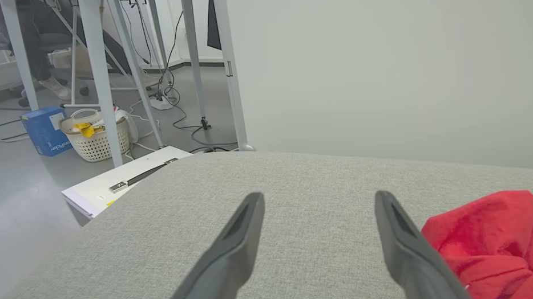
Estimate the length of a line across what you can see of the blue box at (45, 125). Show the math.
Actual size ≈ 19.4 cm
Edge pixels: (40, 109), (55, 154)
Size in pixels = √((55 − 40)² + (154 − 109)²) = 47 px
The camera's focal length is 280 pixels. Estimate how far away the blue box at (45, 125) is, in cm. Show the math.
Depth = focal length × actual size ÷ size in pixels = 280 × 19.4 ÷ 47 = 115.6 cm
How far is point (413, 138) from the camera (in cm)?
58.9
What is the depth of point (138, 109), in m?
1.664
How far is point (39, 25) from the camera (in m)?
1.620
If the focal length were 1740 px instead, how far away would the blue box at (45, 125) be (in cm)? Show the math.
Depth = focal length × actual size ÷ size in pixels = 1740 × 19.4 ÷ 47 = 718.2 cm
